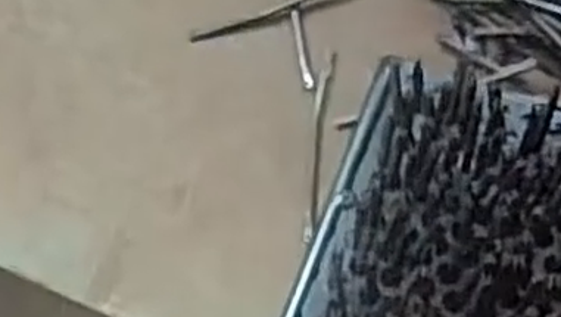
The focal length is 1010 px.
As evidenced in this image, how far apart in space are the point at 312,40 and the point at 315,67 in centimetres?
1.4

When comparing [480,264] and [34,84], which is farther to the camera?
[34,84]

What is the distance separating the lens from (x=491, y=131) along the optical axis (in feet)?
1.252

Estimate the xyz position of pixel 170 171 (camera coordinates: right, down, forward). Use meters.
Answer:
(-0.050, 0.006, 0.464)

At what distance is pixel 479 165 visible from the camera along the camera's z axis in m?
0.376

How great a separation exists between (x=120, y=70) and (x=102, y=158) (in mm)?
45

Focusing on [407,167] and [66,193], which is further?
[66,193]

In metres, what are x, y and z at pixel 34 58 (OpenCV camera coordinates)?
(-0.117, -0.048, 0.484)

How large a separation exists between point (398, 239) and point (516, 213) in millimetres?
46

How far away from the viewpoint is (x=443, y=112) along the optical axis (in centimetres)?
37.9

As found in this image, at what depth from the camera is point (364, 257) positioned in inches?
14.28

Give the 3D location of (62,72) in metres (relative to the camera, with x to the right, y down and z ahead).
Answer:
(-0.103, -0.041, 0.482)

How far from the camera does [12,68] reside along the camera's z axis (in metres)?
0.483

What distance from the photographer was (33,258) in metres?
0.444

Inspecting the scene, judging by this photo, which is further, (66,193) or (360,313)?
(66,193)

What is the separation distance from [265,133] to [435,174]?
11.7 centimetres

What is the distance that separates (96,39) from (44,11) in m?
0.030

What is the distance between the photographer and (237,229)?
1.494 feet

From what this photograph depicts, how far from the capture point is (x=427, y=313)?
0.356 m

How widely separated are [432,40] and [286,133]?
8.4cm

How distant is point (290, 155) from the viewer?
1.530ft
